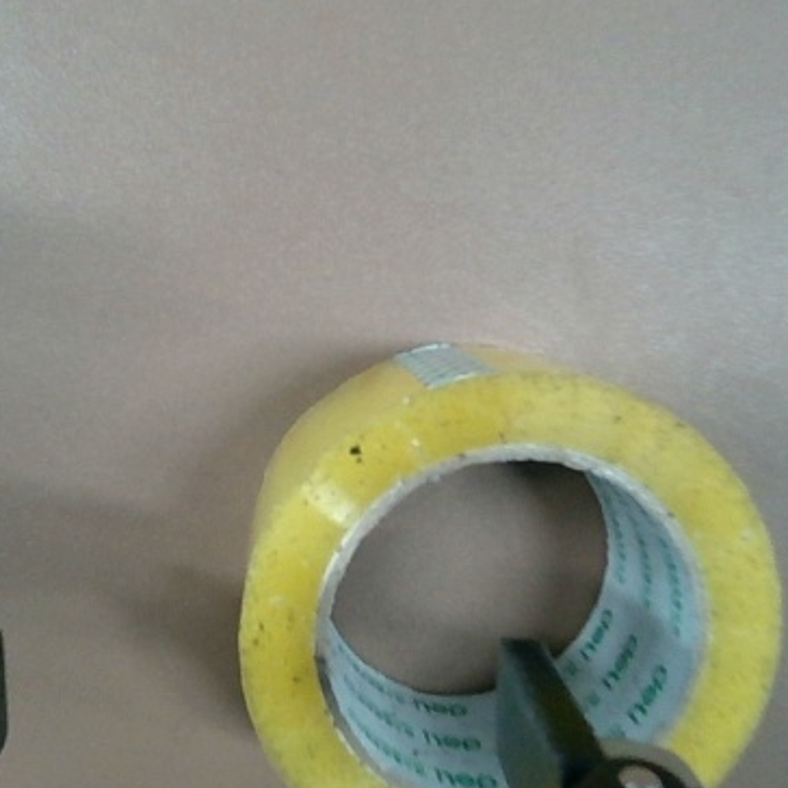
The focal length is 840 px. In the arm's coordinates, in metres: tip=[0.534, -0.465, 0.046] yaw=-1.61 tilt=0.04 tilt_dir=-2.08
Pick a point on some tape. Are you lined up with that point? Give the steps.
Tape: at (321, 644)
Where the gripper would land: (253, 675)
Offset right in the image ≈ 0.014 m
Offset up in the image ≈ 0.006 m
Image right, in the arm's axes = (cos(yaw), sin(yaw)) = (cos(-1.61), sin(-1.61)) = (-0.039, -0.999)
Image up, in the arm's axes = (-sin(yaw), cos(yaw)) = (0.999, -0.039)
Move = offset right × image right + offset up × image up = 0.014 × (-0.039, -0.999) + 0.006 × (0.999, -0.039) = (0.005, -0.014) m
Target = tip + move = (0.534, -0.465) + (0.005, -0.014) = (0.539, -0.479) m
Distance to move = √(0.005² + (-0.014)²) = 0.015 m
Lined up (within 0.02 m)? 0.015 < 0.02, so yes
